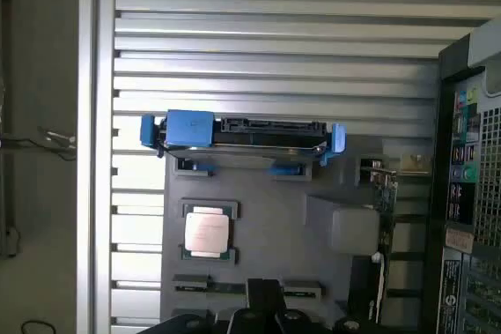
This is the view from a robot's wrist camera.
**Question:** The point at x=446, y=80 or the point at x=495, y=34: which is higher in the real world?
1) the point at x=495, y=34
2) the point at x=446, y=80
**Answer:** 1

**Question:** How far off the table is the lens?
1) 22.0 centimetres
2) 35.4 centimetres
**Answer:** 2

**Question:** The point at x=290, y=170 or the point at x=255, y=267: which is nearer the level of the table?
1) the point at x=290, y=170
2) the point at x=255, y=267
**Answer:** 2

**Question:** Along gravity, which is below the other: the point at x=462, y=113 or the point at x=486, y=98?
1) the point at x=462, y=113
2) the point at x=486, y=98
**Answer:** 1

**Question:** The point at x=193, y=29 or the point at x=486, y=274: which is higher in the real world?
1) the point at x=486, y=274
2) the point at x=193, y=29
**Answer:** 1

